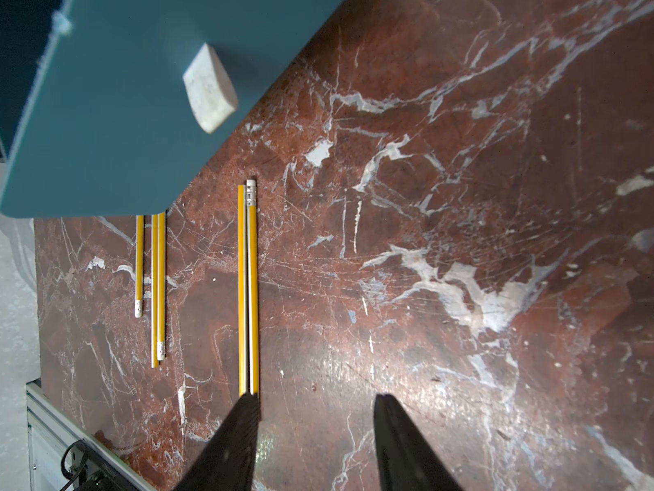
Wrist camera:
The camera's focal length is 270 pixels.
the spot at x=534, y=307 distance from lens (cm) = 14
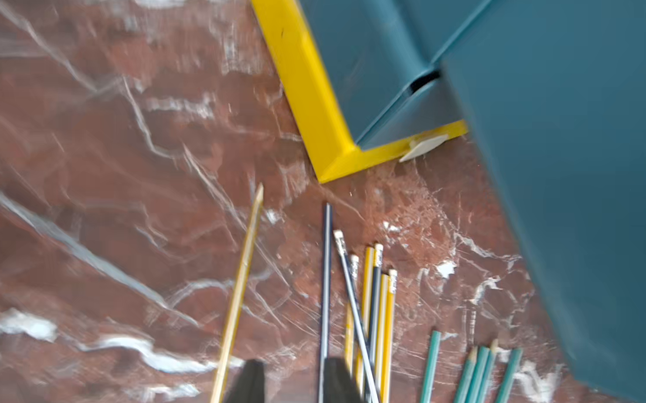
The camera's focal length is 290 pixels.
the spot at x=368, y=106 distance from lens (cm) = 17
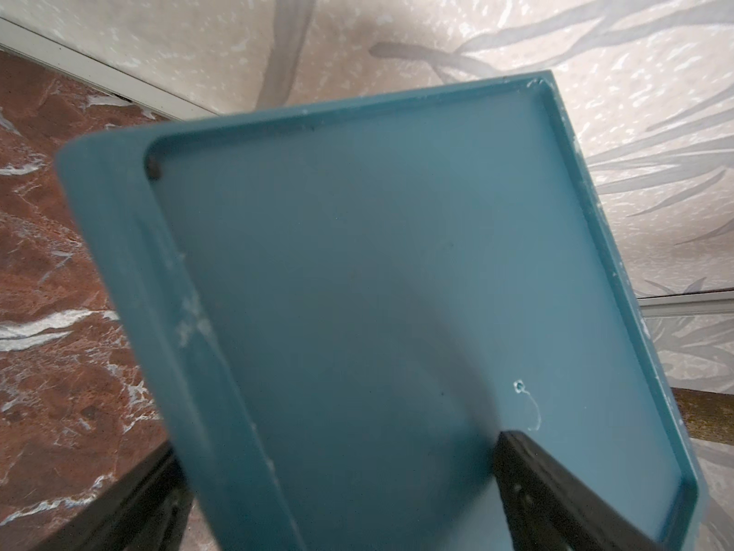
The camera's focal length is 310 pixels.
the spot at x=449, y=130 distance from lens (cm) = 12
